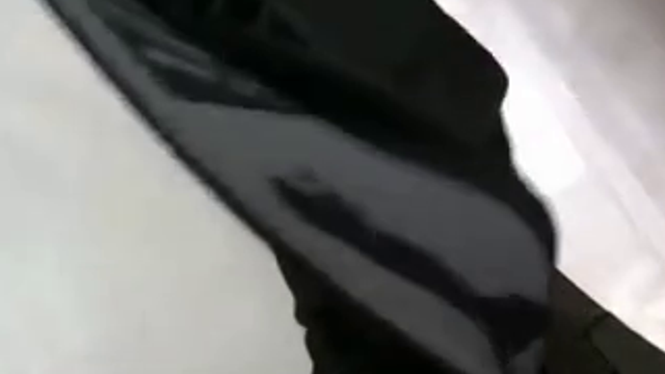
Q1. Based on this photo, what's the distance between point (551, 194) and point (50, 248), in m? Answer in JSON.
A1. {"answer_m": 0.324}

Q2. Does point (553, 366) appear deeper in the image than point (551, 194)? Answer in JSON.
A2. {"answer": false}

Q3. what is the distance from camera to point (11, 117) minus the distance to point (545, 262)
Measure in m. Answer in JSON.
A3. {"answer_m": 0.390}

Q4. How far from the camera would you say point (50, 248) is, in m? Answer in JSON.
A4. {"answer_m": 0.463}

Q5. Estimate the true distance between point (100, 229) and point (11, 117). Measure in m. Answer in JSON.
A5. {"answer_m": 0.099}

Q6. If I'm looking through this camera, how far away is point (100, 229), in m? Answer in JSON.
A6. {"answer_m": 0.458}

